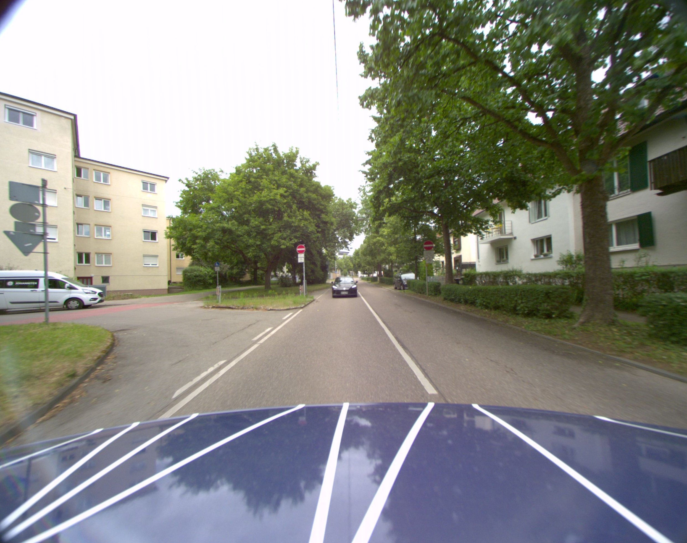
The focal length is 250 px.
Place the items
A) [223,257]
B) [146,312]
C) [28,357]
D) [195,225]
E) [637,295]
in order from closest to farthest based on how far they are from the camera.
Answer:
1. [28,357]
2. [637,295]
3. [146,312]
4. [195,225]
5. [223,257]

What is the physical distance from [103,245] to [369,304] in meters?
29.9

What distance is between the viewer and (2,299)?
43.6ft

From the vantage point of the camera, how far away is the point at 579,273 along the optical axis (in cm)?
996

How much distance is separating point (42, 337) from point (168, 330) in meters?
2.81

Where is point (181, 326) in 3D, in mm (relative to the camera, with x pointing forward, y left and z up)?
(9318, 5978, -2047)

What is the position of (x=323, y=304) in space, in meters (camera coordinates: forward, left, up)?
(14.51, 1.15, -1.94)

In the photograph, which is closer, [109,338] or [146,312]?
[109,338]

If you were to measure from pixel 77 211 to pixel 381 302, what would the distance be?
31.8 meters

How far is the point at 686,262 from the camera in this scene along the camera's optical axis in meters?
8.73

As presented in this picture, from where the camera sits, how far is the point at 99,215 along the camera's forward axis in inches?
1052

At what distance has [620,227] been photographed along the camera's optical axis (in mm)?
11258

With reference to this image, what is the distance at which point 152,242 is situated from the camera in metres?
29.6

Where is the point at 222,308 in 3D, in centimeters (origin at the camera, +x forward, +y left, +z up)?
(1326, 634, -197)

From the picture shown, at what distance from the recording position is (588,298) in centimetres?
530

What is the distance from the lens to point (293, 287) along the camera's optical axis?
99.6 ft

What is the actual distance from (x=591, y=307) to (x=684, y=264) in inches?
306

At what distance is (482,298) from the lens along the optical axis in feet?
29.0

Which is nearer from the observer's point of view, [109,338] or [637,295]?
[109,338]

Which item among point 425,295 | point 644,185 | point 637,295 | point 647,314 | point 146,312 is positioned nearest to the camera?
point 647,314

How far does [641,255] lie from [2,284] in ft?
99.3

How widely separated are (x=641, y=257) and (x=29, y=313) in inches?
1205

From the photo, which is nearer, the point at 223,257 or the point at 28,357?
the point at 28,357
